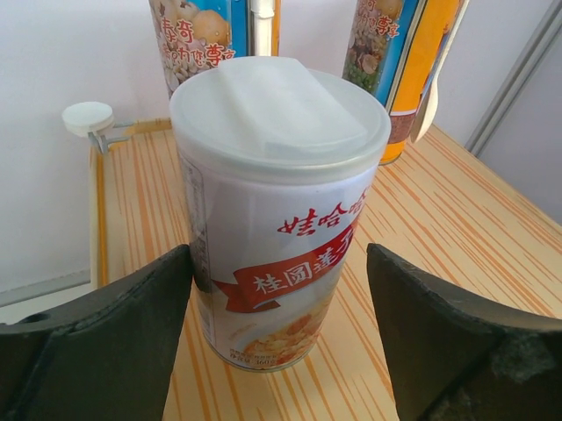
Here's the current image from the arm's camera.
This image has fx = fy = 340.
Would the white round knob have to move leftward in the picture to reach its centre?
no
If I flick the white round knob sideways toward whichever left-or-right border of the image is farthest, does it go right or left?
right
